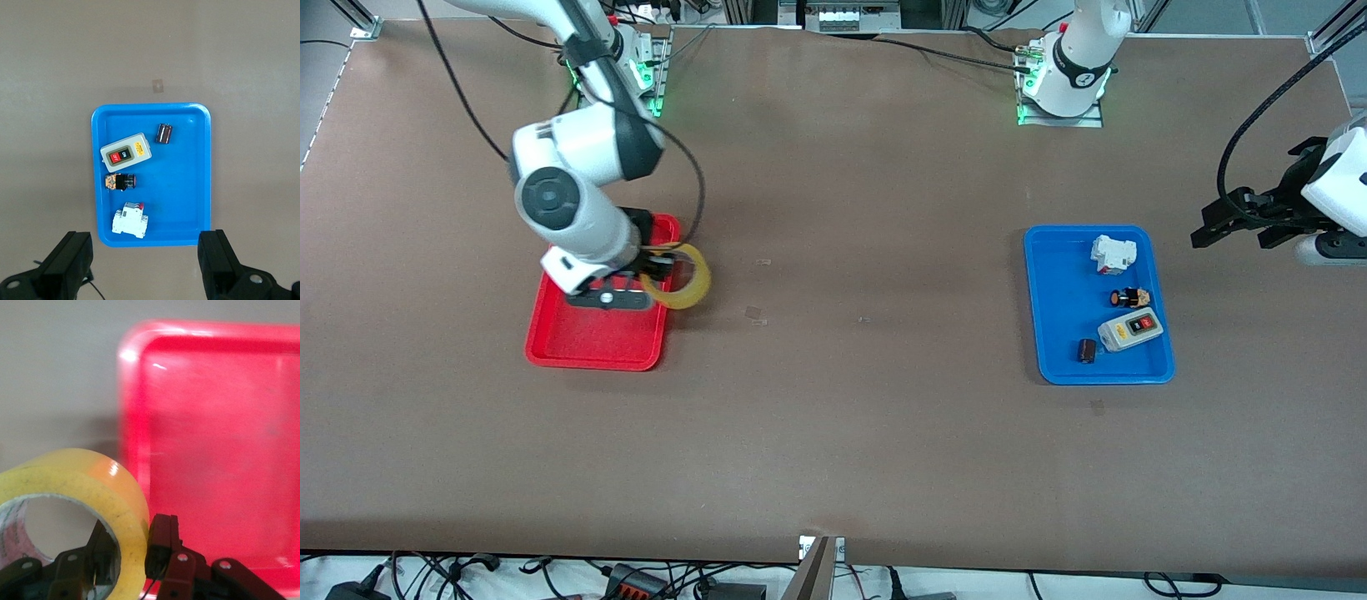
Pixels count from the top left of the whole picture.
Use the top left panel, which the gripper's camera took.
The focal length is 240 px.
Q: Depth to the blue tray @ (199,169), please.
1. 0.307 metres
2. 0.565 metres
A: 2.
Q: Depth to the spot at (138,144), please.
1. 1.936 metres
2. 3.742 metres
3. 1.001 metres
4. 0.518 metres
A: 4.
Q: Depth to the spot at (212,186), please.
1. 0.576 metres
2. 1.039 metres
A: 1.
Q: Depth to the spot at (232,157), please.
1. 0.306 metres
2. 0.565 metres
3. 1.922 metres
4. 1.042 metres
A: 2.
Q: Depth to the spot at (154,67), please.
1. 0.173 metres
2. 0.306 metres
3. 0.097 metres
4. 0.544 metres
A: 4.
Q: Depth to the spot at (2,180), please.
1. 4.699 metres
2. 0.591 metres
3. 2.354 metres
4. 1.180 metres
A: 2.
